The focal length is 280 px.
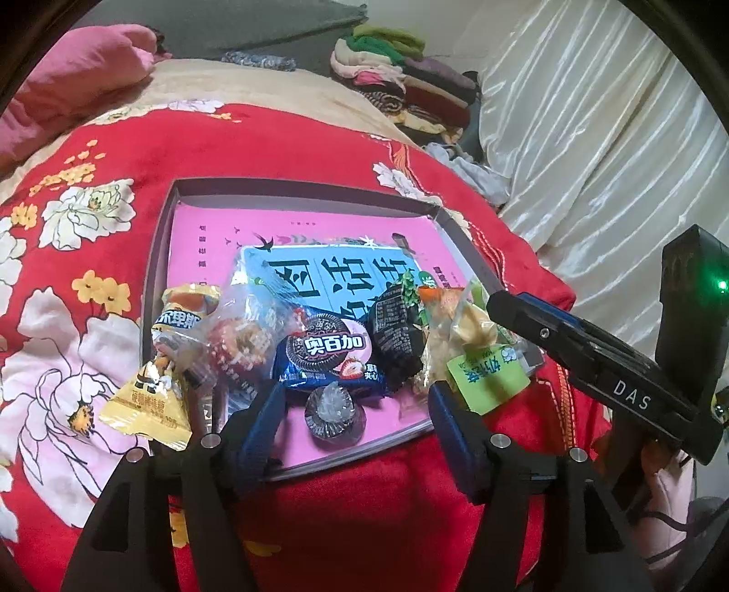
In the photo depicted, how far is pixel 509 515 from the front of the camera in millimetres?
44

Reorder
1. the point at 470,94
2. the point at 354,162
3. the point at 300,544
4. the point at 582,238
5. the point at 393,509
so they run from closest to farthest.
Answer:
the point at 300,544 < the point at 393,509 < the point at 354,162 < the point at 582,238 < the point at 470,94

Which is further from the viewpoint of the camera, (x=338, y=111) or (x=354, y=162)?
(x=338, y=111)

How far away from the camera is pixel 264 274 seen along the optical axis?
19.5 centimetres

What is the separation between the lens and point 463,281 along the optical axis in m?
0.29

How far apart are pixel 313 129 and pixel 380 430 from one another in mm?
495

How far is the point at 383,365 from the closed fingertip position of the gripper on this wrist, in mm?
32

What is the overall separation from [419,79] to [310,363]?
182.5 cm

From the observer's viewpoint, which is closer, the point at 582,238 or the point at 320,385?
the point at 320,385

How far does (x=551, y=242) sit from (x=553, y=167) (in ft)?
1.40

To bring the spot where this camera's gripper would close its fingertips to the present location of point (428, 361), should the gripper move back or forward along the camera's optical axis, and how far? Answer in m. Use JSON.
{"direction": "forward", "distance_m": 0.037}

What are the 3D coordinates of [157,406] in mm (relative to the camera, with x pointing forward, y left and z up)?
(78, 72, -34)

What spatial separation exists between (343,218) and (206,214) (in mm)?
132

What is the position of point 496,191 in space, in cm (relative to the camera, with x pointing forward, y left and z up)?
(125.5, -72.2, 63.1)

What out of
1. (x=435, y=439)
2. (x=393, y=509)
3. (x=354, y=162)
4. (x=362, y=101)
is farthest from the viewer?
(x=362, y=101)

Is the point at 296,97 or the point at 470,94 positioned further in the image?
the point at 470,94

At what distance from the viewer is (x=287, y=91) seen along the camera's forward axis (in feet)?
2.11

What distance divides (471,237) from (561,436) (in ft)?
0.94

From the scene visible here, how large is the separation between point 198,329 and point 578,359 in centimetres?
17.1

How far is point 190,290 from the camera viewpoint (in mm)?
140

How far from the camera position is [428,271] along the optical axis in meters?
0.28

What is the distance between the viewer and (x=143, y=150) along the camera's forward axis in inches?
8.51

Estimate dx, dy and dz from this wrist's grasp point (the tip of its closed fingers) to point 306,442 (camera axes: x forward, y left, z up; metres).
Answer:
(0.008, 0.028, -0.035)

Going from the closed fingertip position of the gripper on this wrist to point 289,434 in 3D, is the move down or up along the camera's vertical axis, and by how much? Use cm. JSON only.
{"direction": "down", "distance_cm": 3.0}

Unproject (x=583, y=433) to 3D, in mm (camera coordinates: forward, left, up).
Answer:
(241, -277, -150)

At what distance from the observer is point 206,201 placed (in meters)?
0.20

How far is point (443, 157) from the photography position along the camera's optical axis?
1.32 m
